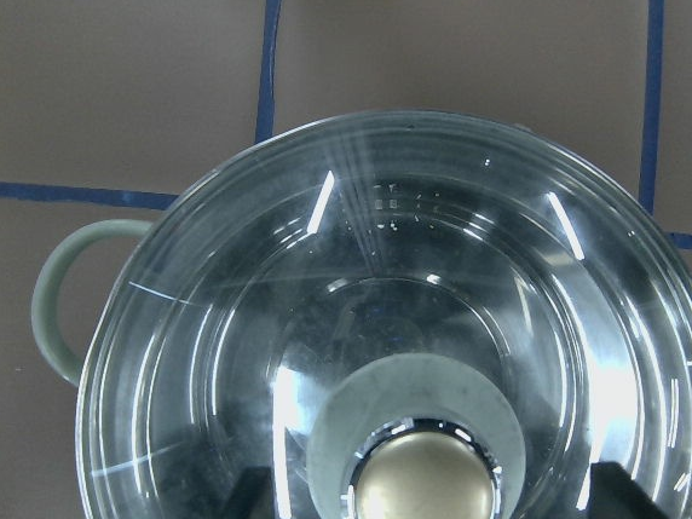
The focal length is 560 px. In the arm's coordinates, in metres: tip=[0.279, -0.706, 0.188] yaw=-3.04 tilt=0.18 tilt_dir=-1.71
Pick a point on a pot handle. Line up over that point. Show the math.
Pot handle: at (51, 344)
Going straight down, the gripper lands at: (427, 479)
Error right in the picture ≈ -0.139 m
Error up in the picture ≈ 0.038 m
Picture right, in the arm's axes = (cos(yaw), sin(yaw)) = (cos(-3.04), sin(-3.04)) = (-0.995, -0.101)
Picture up, in the arm's axes = (-sin(yaw), cos(yaw)) = (0.101, -0.995)
Move = error right * picture right + error up * picture up = -0.139 * (-0.995, -0.101) + 0.038 * (0.101, -0.995) = (0.142, -0.024) m
Goal = tip + move = (0.279, -0.706) + (0.142, -0.024) = (0.421, -0.730) m
Distance to move = sqrt(0.142^2 + (-0.024)^2) = 0.144 m
Already lined up (within 0.02 m)? 0.144 >= 0.02, so no
